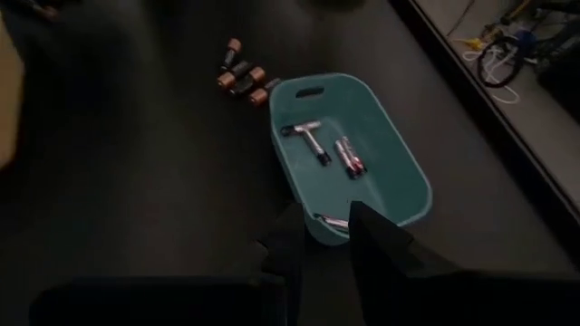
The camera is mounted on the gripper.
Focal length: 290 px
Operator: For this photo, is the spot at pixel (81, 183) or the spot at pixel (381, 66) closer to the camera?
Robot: The spot at pixel (81, 183).
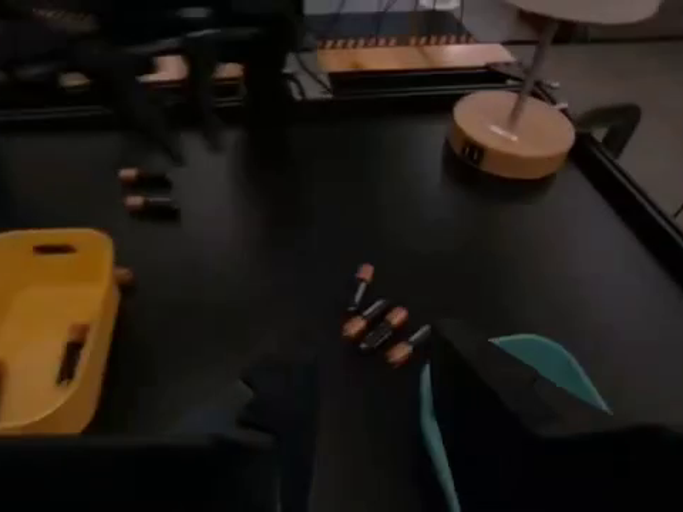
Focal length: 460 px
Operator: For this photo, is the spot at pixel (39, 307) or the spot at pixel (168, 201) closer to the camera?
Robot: The spot at pixel (39, 307).
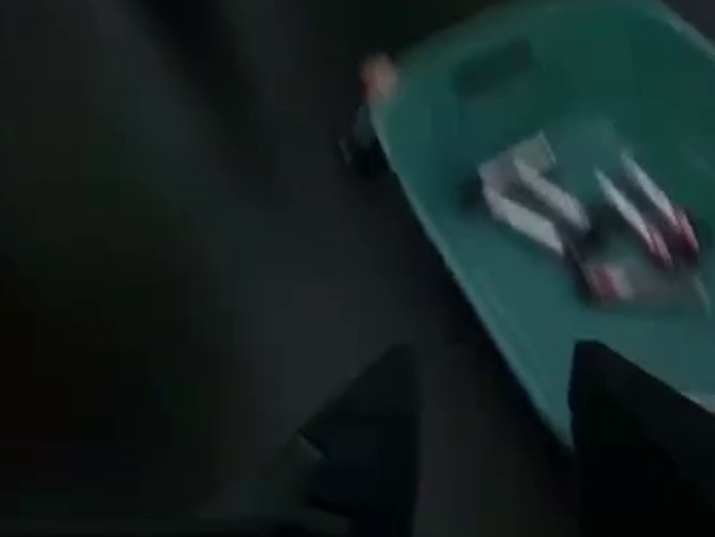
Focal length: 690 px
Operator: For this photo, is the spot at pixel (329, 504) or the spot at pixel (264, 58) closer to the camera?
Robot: The spot at pixel (329, 504).
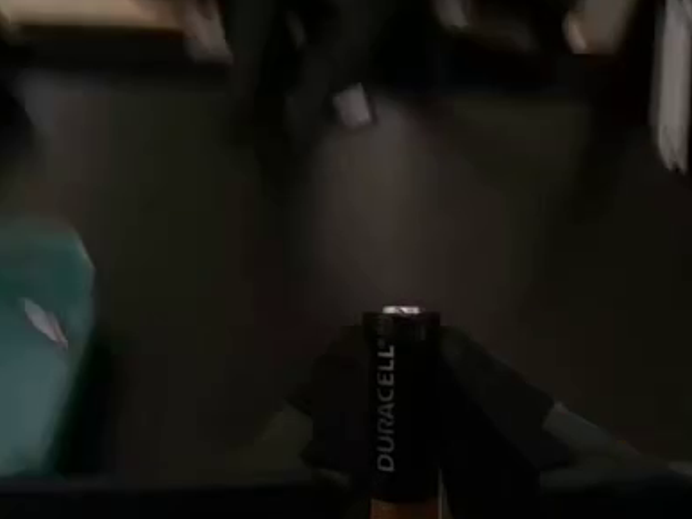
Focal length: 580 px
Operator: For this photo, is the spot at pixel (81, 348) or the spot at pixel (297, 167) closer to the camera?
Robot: The spot at pixel (81, 348).
